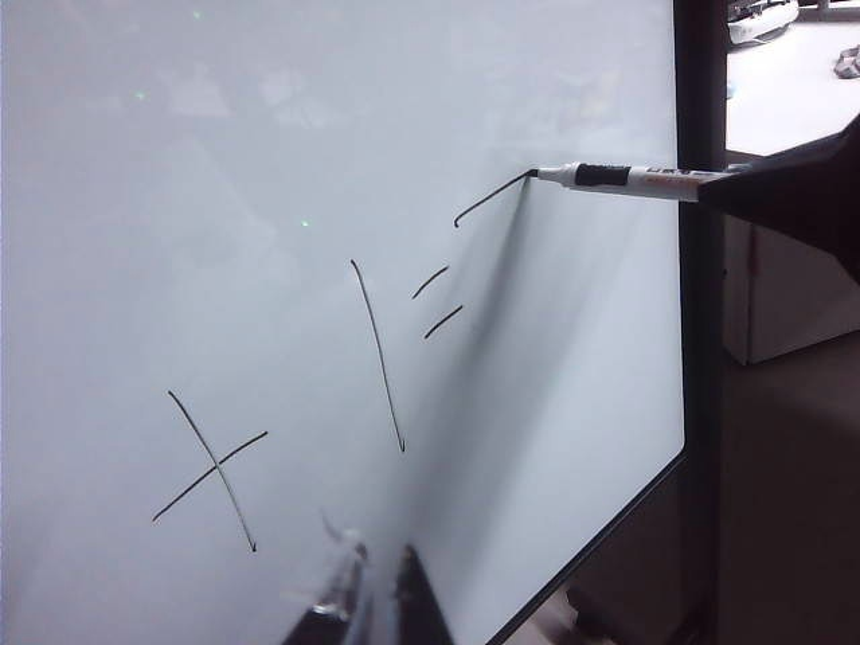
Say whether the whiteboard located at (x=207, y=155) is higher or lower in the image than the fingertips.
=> Higher.
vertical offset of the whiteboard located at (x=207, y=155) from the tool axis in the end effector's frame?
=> 21 millimetres up.
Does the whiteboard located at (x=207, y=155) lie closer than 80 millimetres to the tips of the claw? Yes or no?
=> No.
